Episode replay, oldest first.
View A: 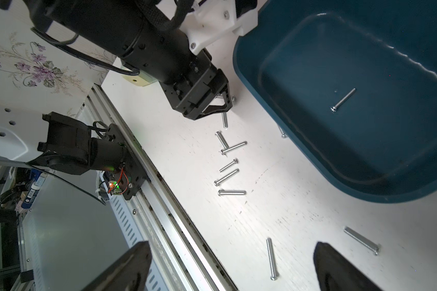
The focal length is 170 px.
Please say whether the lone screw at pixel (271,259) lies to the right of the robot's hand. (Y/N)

Y

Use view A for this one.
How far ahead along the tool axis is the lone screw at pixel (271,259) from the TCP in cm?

7.9 cm

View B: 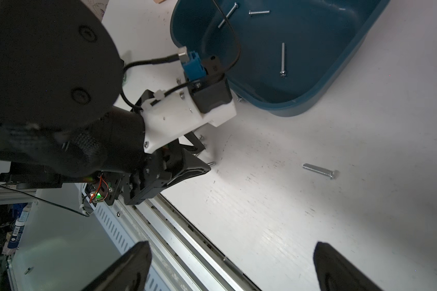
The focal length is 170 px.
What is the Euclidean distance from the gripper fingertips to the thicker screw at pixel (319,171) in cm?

15.1 cm

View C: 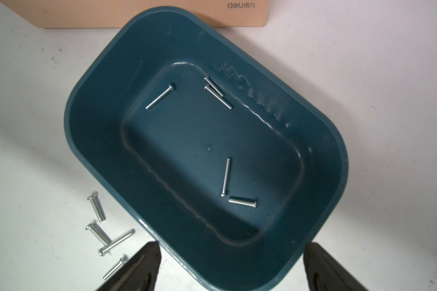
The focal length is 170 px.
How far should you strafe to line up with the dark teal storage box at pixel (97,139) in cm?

left: 14.0 cm

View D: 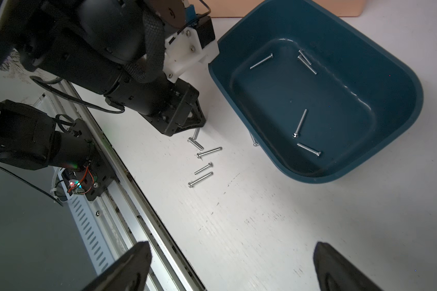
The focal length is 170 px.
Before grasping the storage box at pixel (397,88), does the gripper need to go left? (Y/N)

N

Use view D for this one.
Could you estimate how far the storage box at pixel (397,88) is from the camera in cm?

19.2 cm

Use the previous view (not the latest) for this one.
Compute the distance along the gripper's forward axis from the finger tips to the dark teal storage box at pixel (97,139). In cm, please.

10.6 cm

